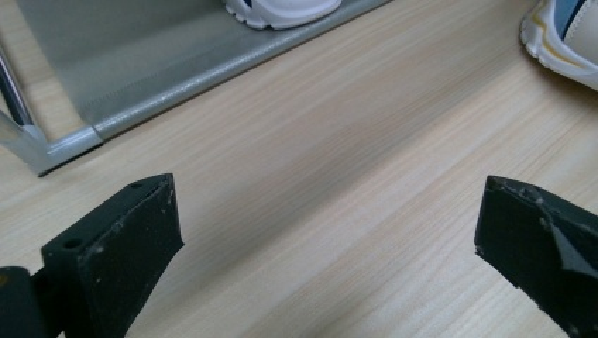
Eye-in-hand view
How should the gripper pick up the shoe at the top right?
Move over to it and close the fingers gently on its sides, so the shoe isn't crushed.
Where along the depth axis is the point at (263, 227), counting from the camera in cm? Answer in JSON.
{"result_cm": 15.7}
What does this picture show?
Two dark gripper fingers are above a light wood-grain surface, with a grey fabric-covered rack or frame at the top left and parts of white shoes at the top edge and top right.
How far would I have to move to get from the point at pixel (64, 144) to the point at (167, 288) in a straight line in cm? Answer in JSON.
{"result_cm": 9.6}
